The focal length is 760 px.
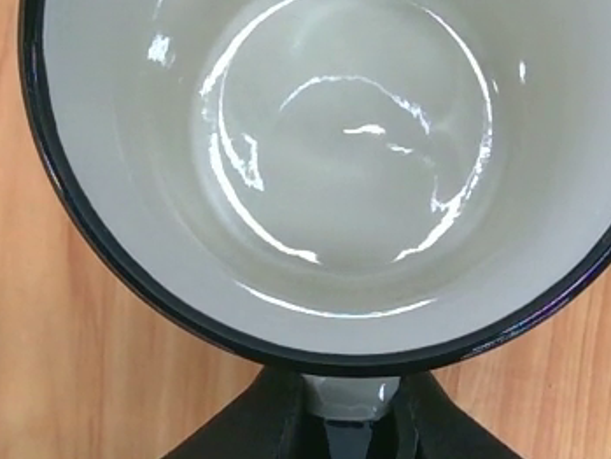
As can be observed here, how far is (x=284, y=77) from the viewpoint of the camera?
0.427 ft

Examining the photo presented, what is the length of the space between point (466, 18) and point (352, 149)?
29 mm

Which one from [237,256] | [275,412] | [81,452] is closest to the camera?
[275,412]

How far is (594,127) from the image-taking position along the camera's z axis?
4.22 inches

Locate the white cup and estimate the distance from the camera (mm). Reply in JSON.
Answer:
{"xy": [356, 88], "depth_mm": 130}

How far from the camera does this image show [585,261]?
0.096 m

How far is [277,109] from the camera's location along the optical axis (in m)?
0.130

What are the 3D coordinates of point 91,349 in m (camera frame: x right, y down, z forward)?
(-0.056, 0.032, 0.204)

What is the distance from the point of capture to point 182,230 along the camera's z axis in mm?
118

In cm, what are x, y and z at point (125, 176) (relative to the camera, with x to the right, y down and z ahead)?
(-2.6, -0.8, 11.4)

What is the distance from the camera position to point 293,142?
130mm

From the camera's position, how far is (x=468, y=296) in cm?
10.7

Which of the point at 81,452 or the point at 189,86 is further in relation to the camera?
the point at 81,452

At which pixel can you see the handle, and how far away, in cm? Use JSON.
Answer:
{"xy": [349, 393], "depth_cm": 11.0}

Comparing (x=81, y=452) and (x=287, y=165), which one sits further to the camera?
(x=81, y=452)

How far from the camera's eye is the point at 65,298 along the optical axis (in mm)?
204

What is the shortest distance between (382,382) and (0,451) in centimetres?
13.7

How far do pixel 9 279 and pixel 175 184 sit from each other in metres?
0.103
